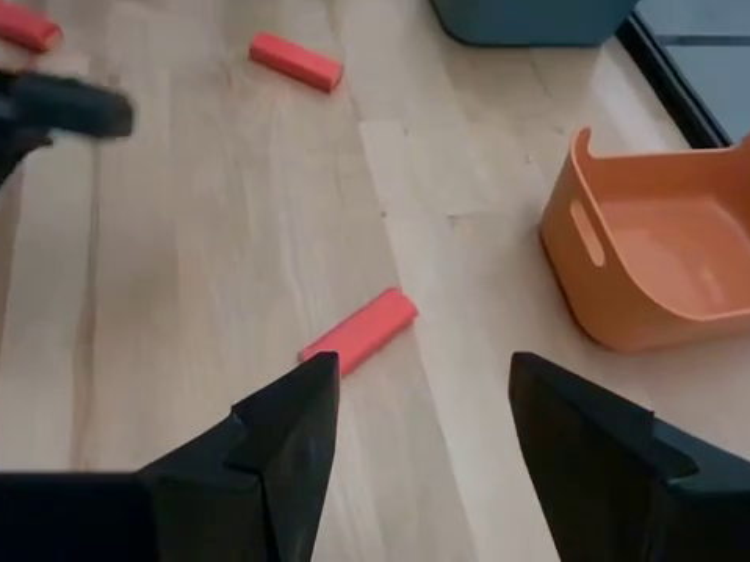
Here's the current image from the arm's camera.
Would moving the gripper 10 centimeters in its pointing direction leave it still before the single red block near [357, 331]? True or false?
Answer: true
Depth reading at the orange bin near [717, 234], in cm?
Answer: 40.0
How far do I shift left or right to line up with the single red block near [357, 331], in cm? Positive means right.
Answer: -2.6
teleop check: sideways distance from claw to the orange bin near [717, 234], in cm? Count right as positive.
Answer: 25.6
